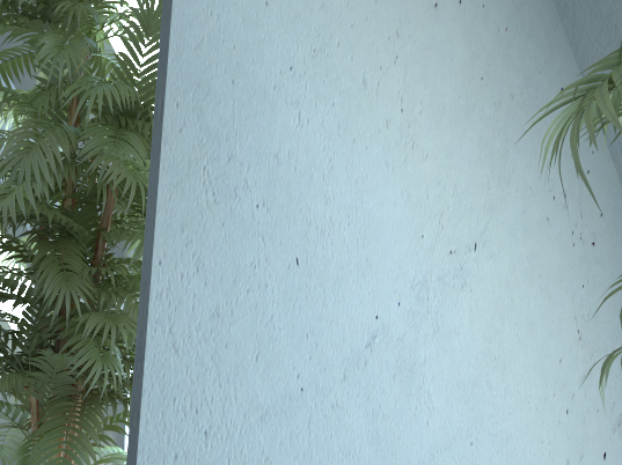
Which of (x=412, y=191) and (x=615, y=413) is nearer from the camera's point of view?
(x=412, y=191)

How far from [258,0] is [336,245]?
0.45 metres

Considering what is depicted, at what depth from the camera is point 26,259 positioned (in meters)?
1.51

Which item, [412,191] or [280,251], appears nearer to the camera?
[280,251]

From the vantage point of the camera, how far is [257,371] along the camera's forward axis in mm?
1742

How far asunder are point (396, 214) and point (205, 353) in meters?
0.50

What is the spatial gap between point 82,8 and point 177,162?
278 millimetres

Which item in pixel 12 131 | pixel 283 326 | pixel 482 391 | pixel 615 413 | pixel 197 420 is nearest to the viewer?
pixel 12 131

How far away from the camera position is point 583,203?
7.61 feet

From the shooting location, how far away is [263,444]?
5.72 ft

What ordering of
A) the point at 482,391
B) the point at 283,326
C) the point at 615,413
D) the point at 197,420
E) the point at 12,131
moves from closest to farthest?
the point at 12,131, the point at 197,420, the point at 283,326, the point at 482,391, the point at 615,413

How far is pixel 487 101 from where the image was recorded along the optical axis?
213 centimetres

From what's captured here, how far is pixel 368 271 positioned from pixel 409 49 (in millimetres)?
445

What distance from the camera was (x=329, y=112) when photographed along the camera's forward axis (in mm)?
1864

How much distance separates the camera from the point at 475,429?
2.07 m

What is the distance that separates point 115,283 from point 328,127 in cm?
50

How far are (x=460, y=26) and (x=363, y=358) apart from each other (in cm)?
71

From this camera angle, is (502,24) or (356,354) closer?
(356,354)

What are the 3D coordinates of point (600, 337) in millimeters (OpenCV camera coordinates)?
(662, 240, 2342)

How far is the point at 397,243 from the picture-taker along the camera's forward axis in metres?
1.96

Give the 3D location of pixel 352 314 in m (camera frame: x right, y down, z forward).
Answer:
(0.08, 0.15, 1.88)

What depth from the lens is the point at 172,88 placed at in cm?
166

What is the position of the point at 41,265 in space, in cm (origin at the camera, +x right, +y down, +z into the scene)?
(-40, 5, 152)
